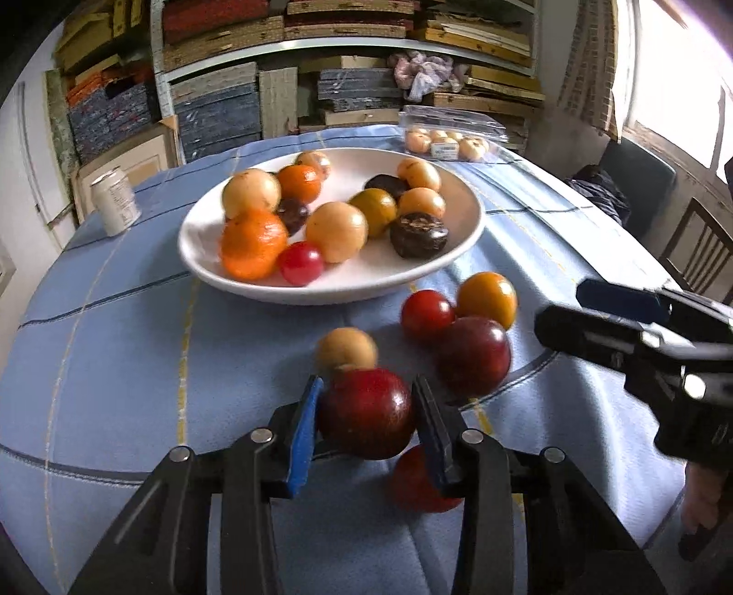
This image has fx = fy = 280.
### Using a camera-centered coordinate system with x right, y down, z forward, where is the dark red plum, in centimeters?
[0.0, 3.6, 9.6]

